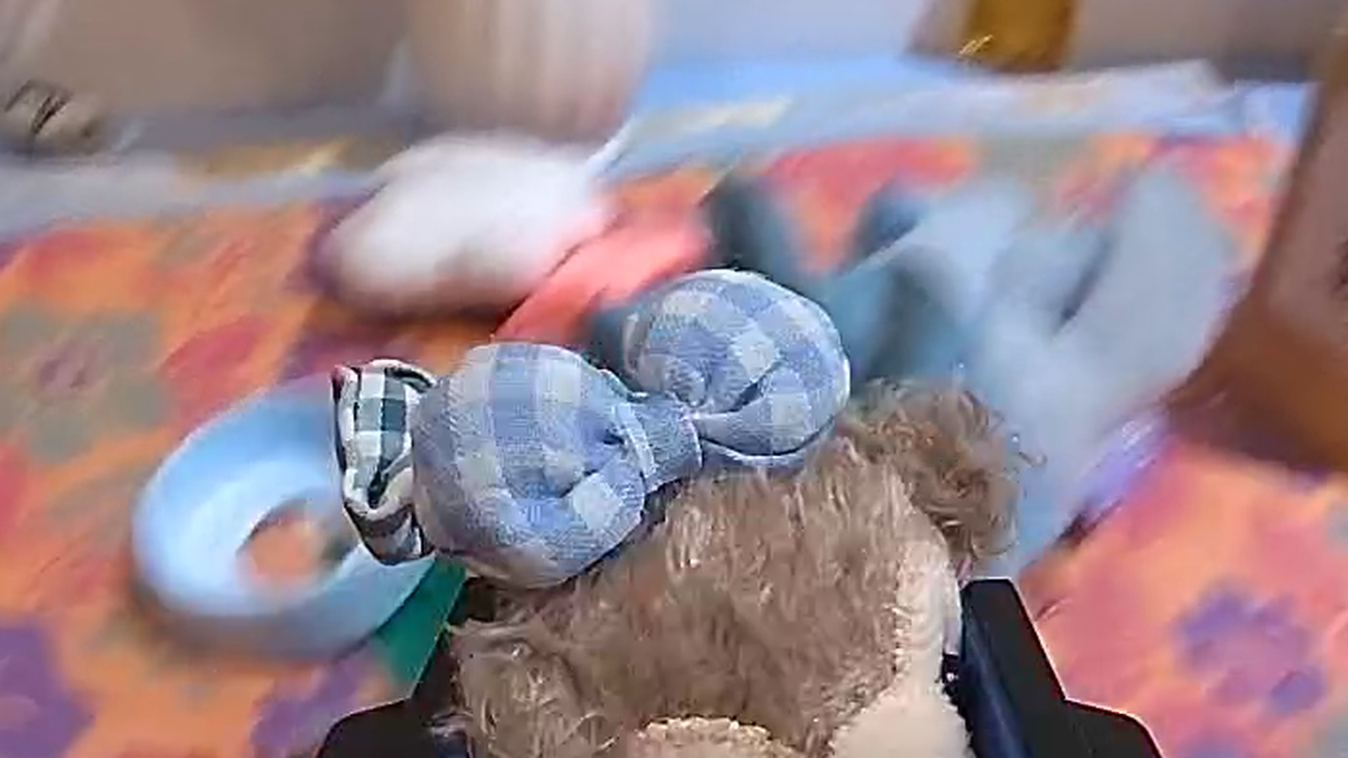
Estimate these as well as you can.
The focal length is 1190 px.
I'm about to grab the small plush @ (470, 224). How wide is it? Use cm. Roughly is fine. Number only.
8

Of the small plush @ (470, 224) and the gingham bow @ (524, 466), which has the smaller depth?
gingham bow

